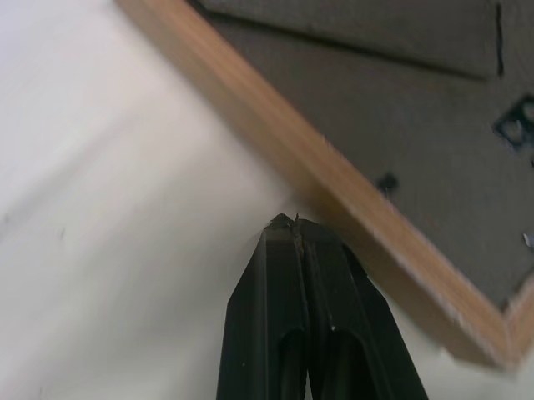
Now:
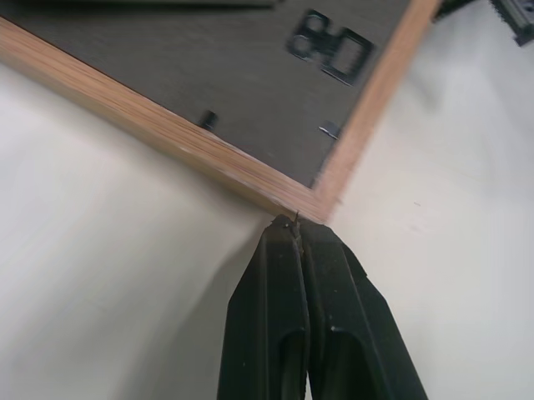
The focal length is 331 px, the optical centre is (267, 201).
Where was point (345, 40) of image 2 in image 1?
out of view
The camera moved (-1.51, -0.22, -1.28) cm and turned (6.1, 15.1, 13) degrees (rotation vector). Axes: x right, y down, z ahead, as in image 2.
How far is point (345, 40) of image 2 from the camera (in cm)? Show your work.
Same point in image 1: out of view, so can't triangulate
Depth ≈ 11.2 cm
